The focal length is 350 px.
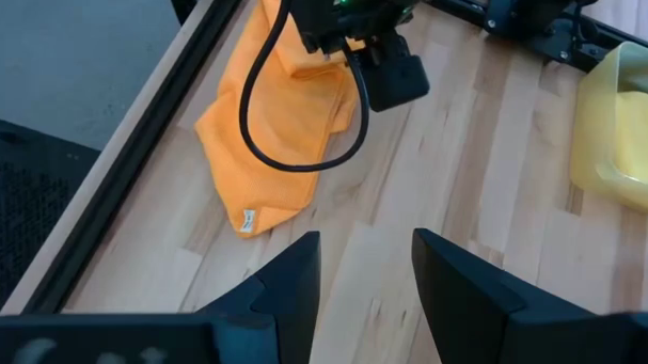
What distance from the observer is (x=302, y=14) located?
0.876 feet

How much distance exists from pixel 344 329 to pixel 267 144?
205 millimetres

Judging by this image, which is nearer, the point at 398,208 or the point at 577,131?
the point at 398,208

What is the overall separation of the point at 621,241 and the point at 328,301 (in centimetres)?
36.9

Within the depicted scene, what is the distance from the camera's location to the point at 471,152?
41.8cm

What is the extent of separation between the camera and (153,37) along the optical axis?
4.302ft

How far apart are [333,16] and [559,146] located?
0.352m

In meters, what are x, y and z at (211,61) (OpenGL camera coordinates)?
(-0.131, 0.141, -0.407)

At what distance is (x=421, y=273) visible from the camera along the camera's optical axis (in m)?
0.096

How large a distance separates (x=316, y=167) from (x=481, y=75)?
10.61 inches

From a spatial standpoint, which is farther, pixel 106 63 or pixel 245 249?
pixel 106 63

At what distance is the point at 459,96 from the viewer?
1.438 ft

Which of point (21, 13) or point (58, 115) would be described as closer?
point (58, 115)

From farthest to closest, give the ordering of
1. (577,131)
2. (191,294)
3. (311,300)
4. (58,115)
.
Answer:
(58,115)
(577,131)
(191,294)
(311,300)

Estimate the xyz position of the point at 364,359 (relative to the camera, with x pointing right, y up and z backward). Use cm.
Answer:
(4.0, -17.5, -33.8)

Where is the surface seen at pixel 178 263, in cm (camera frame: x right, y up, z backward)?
(-14.3, -8.0, -34.2)

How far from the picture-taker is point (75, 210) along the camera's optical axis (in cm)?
33.5

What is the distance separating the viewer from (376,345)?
0.343 metres

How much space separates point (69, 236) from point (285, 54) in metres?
0.283

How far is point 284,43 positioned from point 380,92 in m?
0.152

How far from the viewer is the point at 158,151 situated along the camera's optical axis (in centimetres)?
37.0

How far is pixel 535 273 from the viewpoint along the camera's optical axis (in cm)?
38.5

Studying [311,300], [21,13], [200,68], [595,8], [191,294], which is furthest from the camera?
[21,13]
